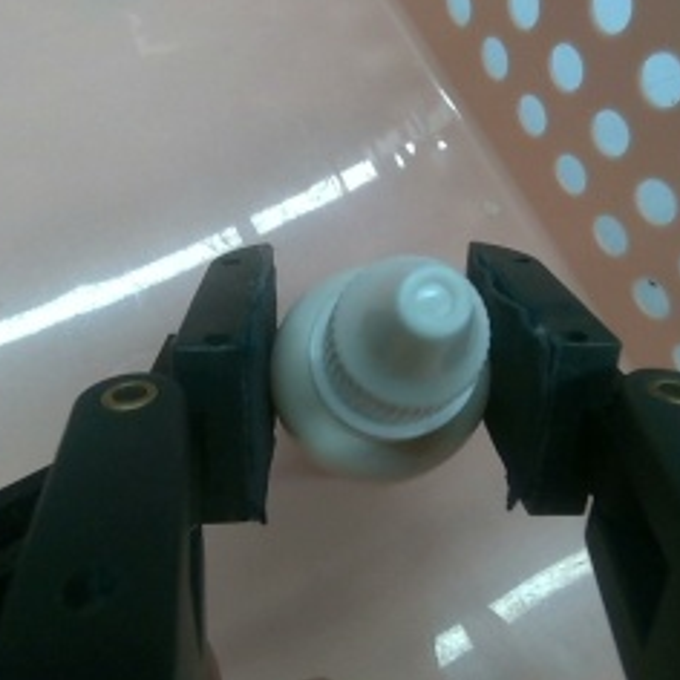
The real-world width of the small white bottle is close to 3.1 cm.
